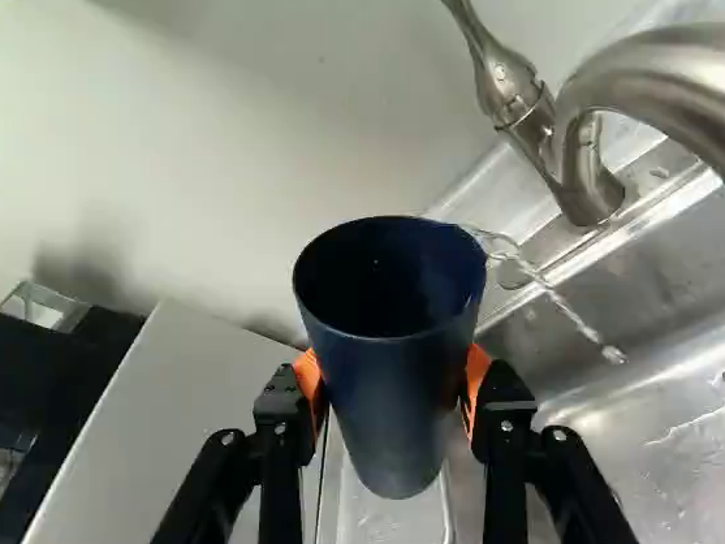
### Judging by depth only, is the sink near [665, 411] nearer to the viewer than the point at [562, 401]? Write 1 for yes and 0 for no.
1

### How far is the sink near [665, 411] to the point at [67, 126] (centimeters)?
Roughly 78.8 cm.

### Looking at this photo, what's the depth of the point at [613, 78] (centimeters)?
Roughly 12.8 cm.

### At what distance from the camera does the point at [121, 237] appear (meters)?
Roughly 0.494 m.

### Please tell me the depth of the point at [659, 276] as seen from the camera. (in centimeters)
Roughly 29.8 cm.

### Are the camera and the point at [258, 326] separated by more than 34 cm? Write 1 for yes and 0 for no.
1

